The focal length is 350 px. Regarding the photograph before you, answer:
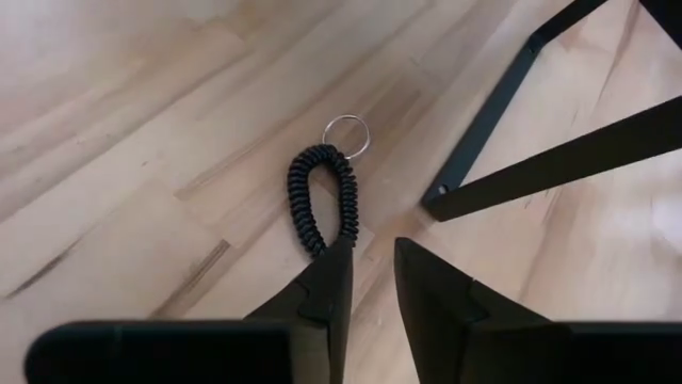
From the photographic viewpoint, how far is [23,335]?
11.4cm

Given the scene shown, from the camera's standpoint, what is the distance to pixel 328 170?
0.583 ft

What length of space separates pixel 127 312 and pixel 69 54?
111mm

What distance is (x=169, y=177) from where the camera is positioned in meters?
0.15

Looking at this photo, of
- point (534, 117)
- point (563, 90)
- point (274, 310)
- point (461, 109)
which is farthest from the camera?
point (563, 90)

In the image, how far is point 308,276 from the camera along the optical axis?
0.251 ft

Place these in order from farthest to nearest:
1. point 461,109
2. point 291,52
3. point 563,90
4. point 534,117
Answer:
1. point 563,90
2. point 534,117
3. point 461,109
4. point 291,52

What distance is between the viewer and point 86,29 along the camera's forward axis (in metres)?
0.15

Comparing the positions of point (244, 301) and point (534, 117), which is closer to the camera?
point (244, 301)

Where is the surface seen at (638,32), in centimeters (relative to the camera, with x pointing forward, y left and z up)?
(37.8, -32.6, 18.0)

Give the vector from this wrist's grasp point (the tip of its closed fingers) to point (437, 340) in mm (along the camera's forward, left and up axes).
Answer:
(-39, -9, -11)

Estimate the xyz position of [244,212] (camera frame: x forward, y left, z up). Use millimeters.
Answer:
(155, 44, -8)

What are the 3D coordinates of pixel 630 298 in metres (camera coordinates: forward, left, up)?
(0.243, -0.204, -0.073)

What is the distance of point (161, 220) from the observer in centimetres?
14.1

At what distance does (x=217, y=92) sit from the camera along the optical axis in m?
0.17

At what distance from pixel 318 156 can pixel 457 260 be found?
0.319 feet

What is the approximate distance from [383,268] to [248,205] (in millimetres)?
73

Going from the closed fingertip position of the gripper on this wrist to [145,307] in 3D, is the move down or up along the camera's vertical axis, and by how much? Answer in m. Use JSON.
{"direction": "down", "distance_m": 0.024}

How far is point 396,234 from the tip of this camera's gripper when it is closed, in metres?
0.07

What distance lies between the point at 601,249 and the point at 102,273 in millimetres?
300

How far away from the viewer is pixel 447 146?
0.706ft

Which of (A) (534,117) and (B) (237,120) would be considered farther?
(A) (534,117)

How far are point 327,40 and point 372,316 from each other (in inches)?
6.11

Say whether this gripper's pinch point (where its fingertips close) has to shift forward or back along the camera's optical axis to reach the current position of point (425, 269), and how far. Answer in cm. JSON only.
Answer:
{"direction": "back", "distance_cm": 3.0}

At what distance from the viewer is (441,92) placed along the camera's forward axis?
8.96 inches

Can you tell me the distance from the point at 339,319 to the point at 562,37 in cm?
35.4

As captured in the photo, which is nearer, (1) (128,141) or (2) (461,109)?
(1) (128,141)
